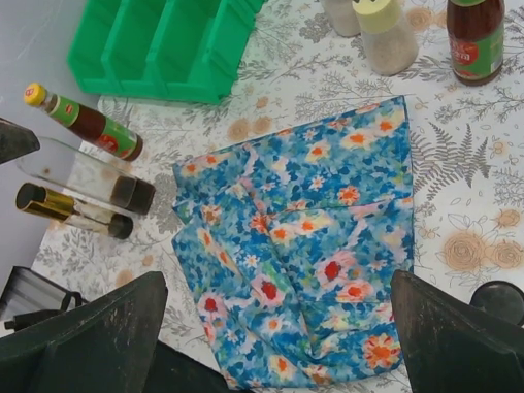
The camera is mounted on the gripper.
To center on the small shaker @ (x=387, y=34), the arm must translate right.
